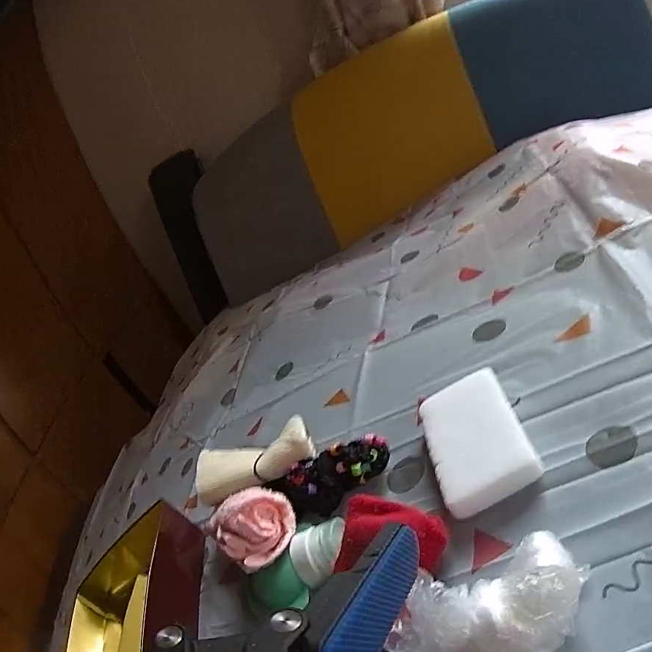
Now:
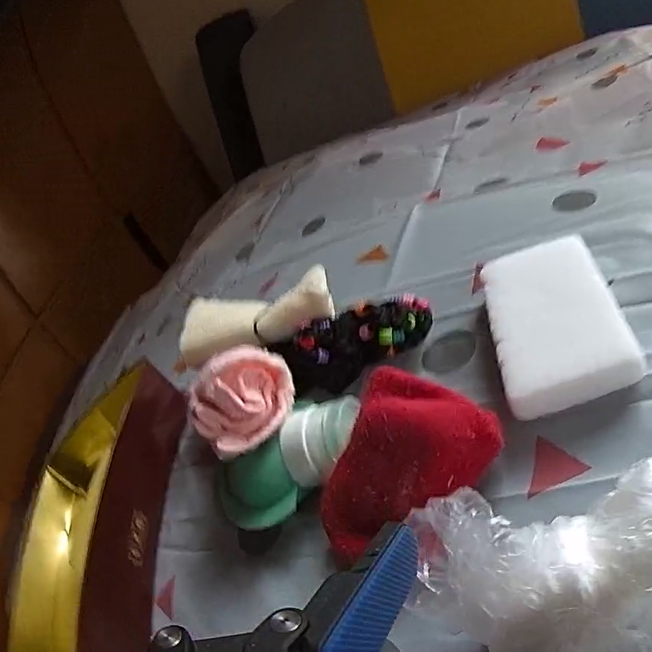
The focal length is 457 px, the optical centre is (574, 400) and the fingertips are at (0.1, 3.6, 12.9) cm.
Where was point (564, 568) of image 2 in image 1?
[481, 609]
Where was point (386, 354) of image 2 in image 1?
[359, 482]
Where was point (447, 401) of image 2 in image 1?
[405, 512]
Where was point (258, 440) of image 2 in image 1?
[274, 556]
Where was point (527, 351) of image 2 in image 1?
[456, 468]
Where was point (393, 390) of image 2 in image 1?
[365, 510]
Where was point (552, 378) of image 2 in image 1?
[476, 486]
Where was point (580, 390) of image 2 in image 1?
[497, 491]
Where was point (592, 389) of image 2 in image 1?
[505, 489]
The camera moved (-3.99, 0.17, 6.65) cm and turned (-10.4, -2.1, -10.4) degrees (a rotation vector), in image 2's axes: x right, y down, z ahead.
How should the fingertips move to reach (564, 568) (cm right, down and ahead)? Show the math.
Same point in image 1: (481, 609)
Lens distortion: too large to triangulate
Depth ≈ 11.2 cm
Right of the camera ≈ -0.2 cm
Down from the camera ≈ 4.3 cm
Offset = (right, down, depth) - fingertips = (-0.2, 4.3, 11.2) - (0.1, 3.6, 12.9) = (-0.3, 0.7, -1.7) cm
Would closing now pinch that exact spot? yes
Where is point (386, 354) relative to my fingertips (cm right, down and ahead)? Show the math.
Same point in image 1: (359, 482)
Lens distortion: too large to triangulate
Depth ≈ 21.9 cm
Right of the camera ≈ -9.6 cm
Down from the camera ≈ -2.3 cm
Offset = (right, down, depth) - fingertips = (-9.6, -2.3, 21.9) - (0.1, 3.6, 12.9) = (-9.7, -5.9, 9.0) cm
Would closing now pinch that exact spot? no
